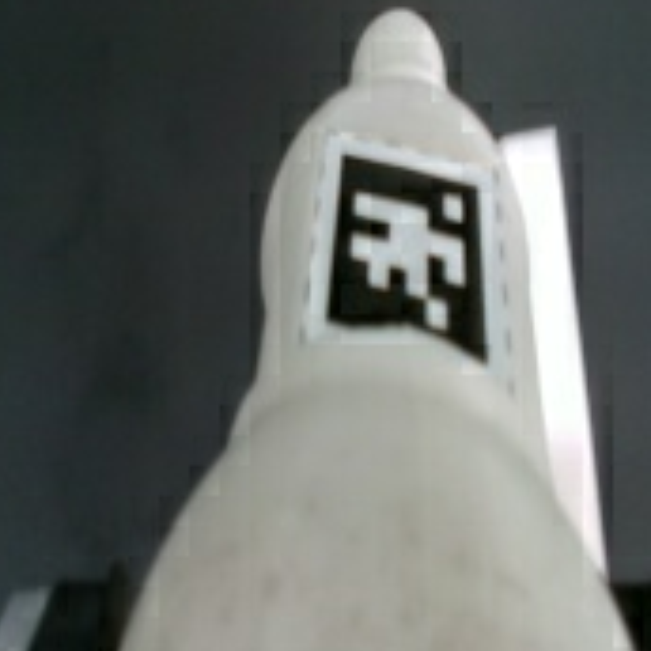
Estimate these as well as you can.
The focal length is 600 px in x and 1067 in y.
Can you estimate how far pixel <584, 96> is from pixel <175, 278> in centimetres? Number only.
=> 17.0
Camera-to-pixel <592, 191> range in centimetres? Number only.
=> 24.4
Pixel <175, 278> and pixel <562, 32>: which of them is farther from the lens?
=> pixel <562, 32>
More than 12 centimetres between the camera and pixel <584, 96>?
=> yes
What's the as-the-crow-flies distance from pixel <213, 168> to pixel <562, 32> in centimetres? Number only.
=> 14.8
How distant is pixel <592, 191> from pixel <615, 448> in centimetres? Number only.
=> 5.8
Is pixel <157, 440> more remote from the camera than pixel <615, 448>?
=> no
